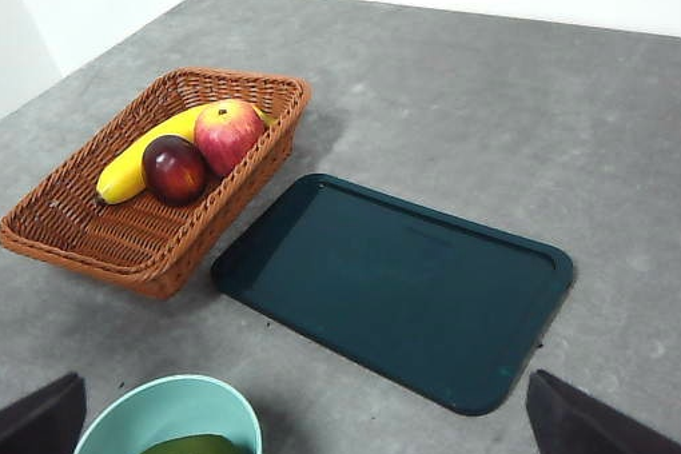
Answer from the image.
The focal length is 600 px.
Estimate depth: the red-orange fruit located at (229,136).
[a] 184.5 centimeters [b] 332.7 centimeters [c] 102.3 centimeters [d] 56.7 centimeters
d
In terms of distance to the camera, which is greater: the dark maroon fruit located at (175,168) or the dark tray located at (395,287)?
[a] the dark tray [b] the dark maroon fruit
b
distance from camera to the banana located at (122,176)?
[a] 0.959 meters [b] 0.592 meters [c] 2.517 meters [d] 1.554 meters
b
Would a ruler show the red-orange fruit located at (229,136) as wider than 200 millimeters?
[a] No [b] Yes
a
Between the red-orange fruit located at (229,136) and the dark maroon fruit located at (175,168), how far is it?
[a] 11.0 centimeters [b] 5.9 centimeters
b
